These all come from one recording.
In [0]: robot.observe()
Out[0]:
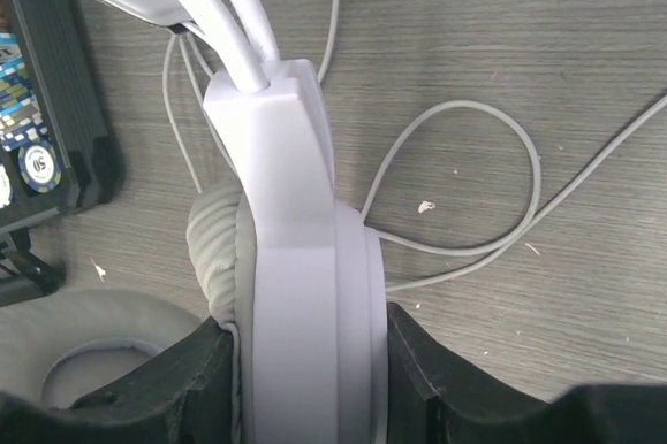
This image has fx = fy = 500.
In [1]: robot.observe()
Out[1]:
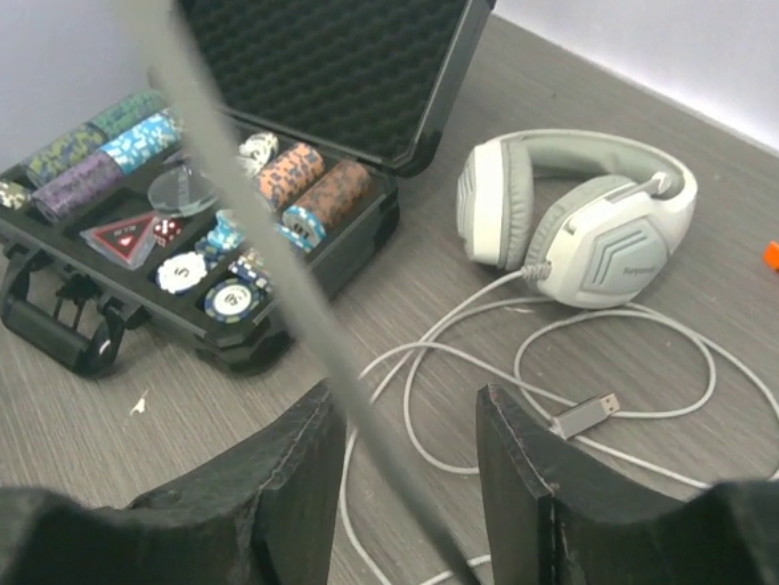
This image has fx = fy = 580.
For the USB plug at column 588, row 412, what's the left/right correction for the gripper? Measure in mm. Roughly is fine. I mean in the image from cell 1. 114 right
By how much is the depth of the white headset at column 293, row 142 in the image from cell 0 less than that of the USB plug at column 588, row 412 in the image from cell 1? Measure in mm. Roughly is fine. 276
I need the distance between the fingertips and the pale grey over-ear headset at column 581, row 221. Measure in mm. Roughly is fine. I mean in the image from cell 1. 272
